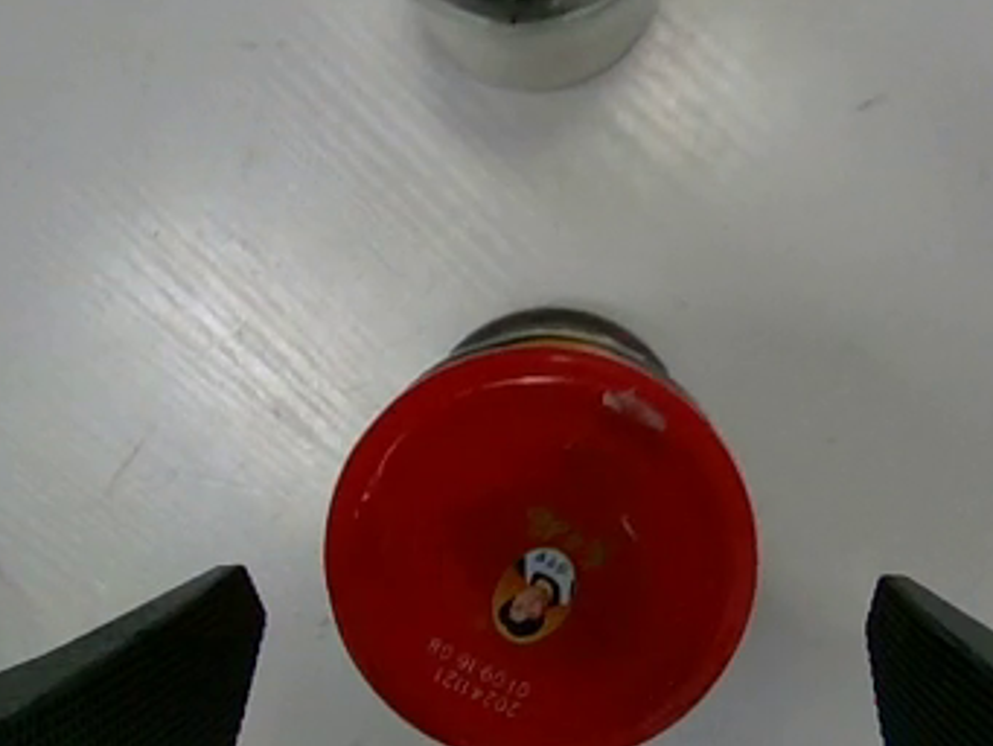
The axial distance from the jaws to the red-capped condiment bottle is 0.014m.
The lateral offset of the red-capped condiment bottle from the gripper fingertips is 0.003m to the left.
